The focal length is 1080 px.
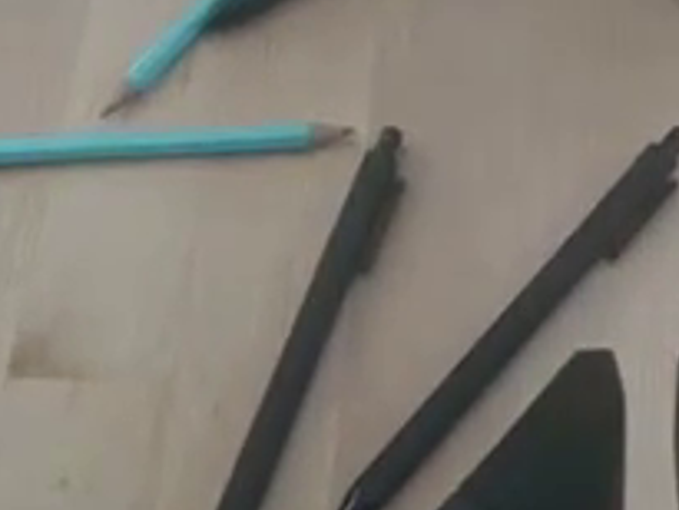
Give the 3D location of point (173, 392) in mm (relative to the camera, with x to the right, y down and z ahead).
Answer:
(-43, 37, 302)

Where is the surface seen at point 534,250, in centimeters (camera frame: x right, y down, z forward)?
(5.5, -0.1, 29.7)

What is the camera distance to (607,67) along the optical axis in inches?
12.33

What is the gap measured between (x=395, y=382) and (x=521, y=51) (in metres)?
0.11

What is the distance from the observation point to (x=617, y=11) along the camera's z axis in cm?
32.0

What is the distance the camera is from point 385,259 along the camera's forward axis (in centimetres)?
30.5

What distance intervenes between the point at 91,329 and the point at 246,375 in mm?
47

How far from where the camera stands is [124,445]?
30.0cm

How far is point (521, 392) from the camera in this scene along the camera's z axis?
11.11 inches

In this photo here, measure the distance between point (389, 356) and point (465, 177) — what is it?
5.7cm

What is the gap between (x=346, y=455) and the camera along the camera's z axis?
286mm

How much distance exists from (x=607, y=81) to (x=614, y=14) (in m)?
0.02

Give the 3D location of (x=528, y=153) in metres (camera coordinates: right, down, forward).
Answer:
(0.056, -0.029, 0.308)

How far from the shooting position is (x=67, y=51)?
35.4cm

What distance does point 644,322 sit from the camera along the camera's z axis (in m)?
0.28

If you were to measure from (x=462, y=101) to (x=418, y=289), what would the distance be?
6.1 centimetres

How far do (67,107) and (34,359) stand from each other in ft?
0.26

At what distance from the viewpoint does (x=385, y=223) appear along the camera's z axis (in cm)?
30.8
